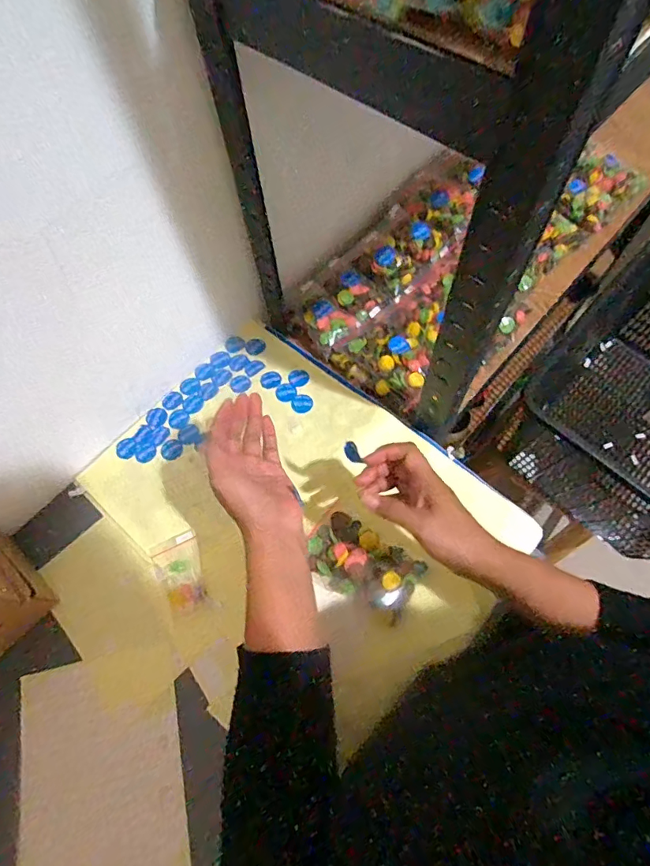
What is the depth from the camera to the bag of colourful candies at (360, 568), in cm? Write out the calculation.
Edge pixels: (309, 534), (412, 594)
Real size parallel to the image plane ≈ 13.0 cm
Size in pixels = √((412 - 309)² + (594 - 534)²) = 119 px
Focal length ≈ 470 px
Depth = focal length · real size / size in pixels = 470 · 13.0 / 119 = 51.3 cm
